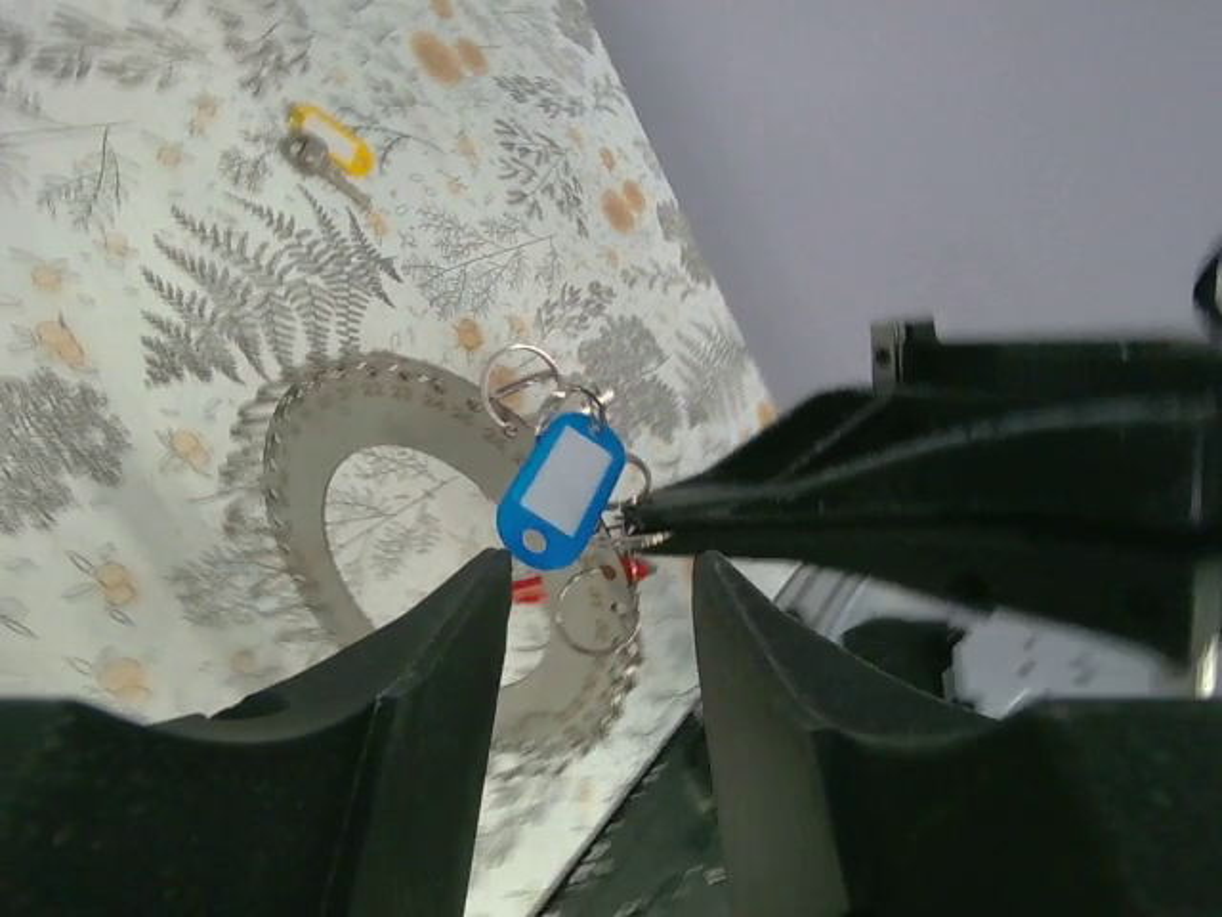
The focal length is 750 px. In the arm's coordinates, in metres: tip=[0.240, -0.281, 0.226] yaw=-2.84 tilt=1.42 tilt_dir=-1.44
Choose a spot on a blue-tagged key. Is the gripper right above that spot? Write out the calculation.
Blue-tagged key: pixel (548, 514)
Spot straight below the gripper: (168, 685)
Offset right in the picture ≈ 0.005 m
Offset up in the picture ≈ 0.016 m
Picture right, in the arm's axes = (cos(yaw), sin(yaw)) = (cos(-2.84), sin(-2.84)) = (-0.955, -0.297)
Picture up, in the arm's axes = (-sin(yaw), cos(yaw)) = (0.297, -0.955)
Move = offset right × picture right + offset up × picture up = 0.005 × (-0.955, -0.297) + 0.016 × (0.297, -0.955) = (0.000, -0.017) m
Target = tip + move = (0.240, -0.281) + (0.000, -0.017) = (0.240, -0.298) m
Length of the move = √(0.000² + (-0.017)²) = 0.017 m
Lined up (within 0.02 m)? 0.017 < 0.02, so yes
